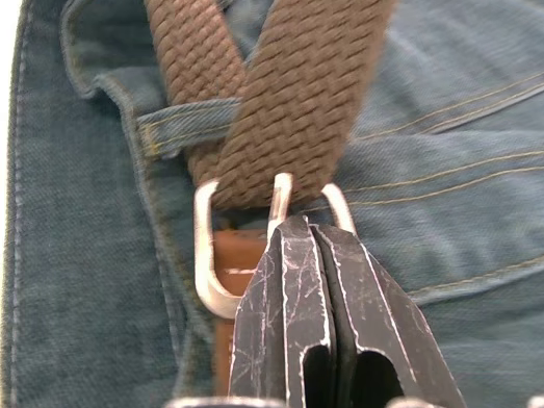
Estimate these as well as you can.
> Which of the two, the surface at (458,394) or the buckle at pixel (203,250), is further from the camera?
The buckle at pixel (203,250) is further.
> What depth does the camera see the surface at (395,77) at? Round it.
Maybe 17 cm.
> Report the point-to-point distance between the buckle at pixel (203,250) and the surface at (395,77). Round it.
I'd say 12 cm.
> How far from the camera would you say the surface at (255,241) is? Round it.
Approximately 10 cm.
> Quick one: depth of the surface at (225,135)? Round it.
Maybe 12 cm.
